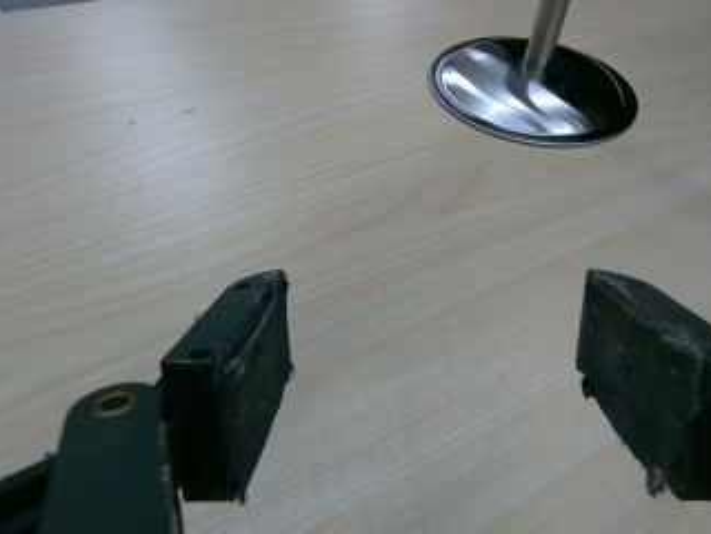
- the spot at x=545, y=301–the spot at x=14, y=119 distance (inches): 14
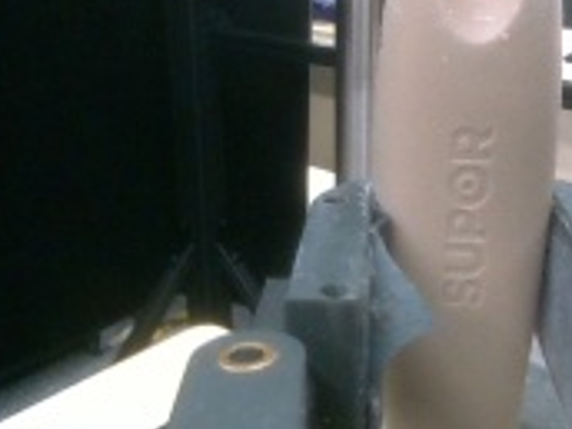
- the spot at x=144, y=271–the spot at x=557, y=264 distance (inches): 63
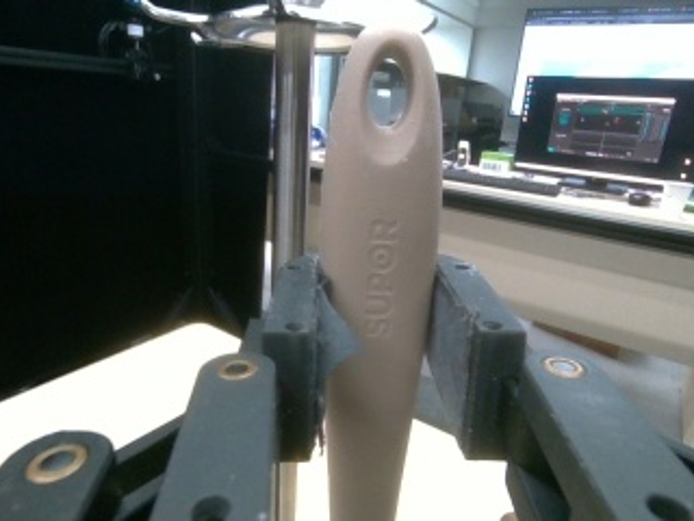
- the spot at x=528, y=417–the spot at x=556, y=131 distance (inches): 77
